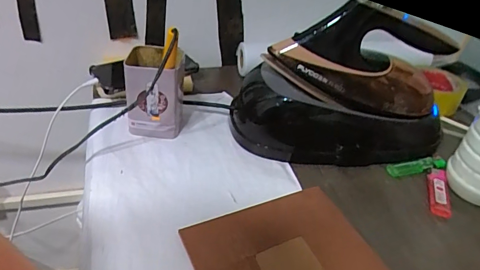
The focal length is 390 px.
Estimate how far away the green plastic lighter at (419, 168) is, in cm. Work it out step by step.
Endpoints: (386, 172), (446, 161)
Physical size ≈ 8.2 cm
Size in pixels = √((446 − 386)² + (172 − 161)²) = 61 px
Distance = focal length × physical size / size in pixels = 390 × 8.2 / 61 = 52.4 cm
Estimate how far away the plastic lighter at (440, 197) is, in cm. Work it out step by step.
Endpoints: (435, 168), (441, 217)
Physical size ≈ 6.3 cm
Size in pixels = √((441 − 435)² + (217 − 168)²) = 49 px
Distance = focal length × physical size / size in pixels = 390 × 6.3 / 49 = 50.1 cm
